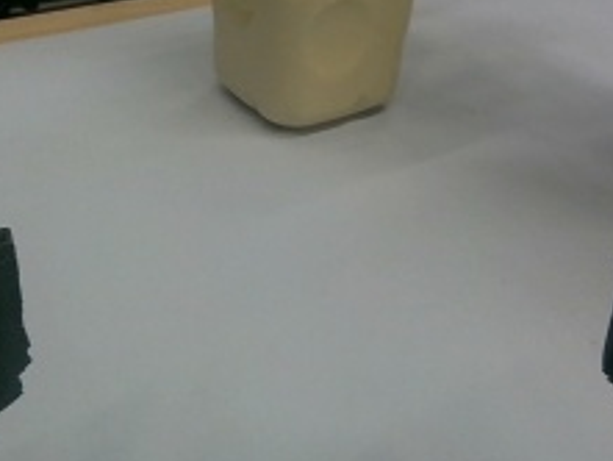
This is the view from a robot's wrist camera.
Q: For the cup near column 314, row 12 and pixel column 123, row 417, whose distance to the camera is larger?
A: cup near column 314, row 12
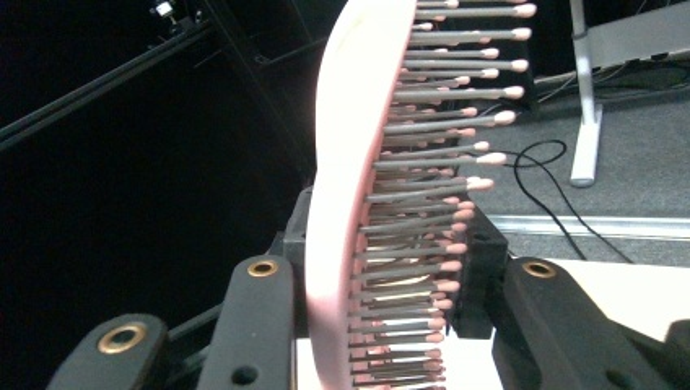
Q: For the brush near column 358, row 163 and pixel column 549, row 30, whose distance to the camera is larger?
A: pixel column 549, row 30
